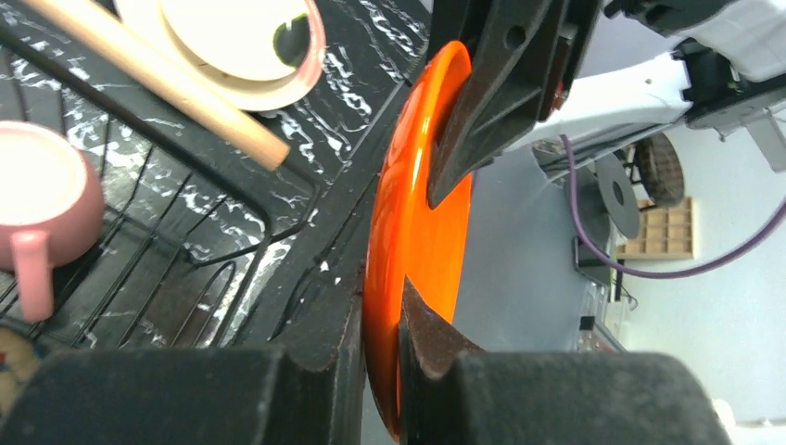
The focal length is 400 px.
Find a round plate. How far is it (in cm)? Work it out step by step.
Position in the image: (258, 25)
Opposite edges: (182, 40), (308, 40)
Span in pixels = 308 - 182 = 126 px
True span ≈ 13.0 cm
Depth = focal length · true span / span in pixels = 400 · 13.0 / 126 = 41.3 cm
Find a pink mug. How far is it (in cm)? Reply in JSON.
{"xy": [50, 183], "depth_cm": 21.7}
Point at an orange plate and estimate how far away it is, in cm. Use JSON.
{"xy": [429, 250], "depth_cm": 19.4}
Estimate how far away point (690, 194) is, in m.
2.501
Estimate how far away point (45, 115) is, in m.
0.326
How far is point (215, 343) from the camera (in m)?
0.368
